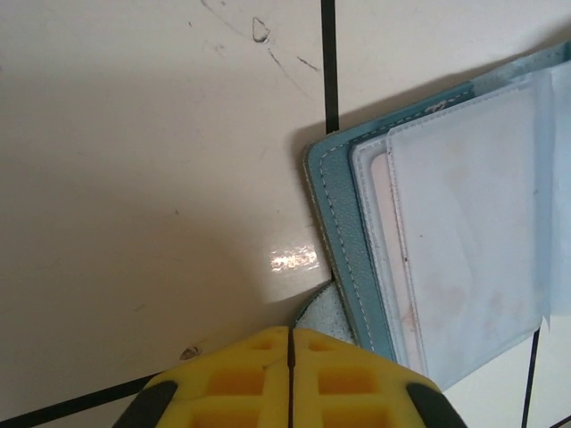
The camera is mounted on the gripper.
Point [470, 367] has a depth from the camera of 5.4 inches.
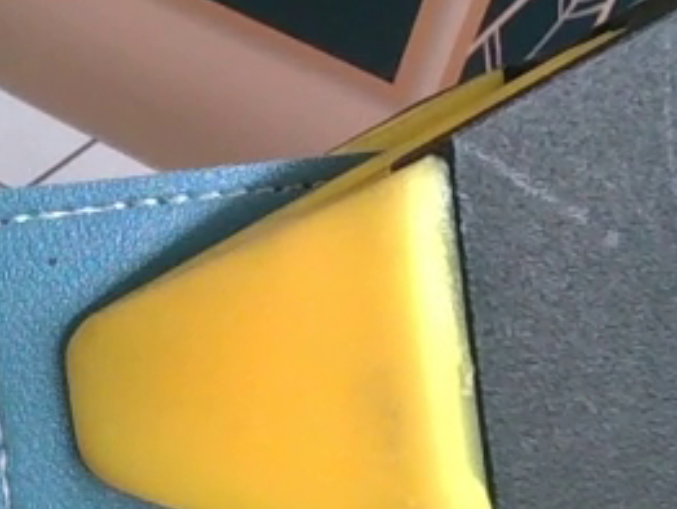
Point [55, 414] has a depth from the camera of 3.6 inches.
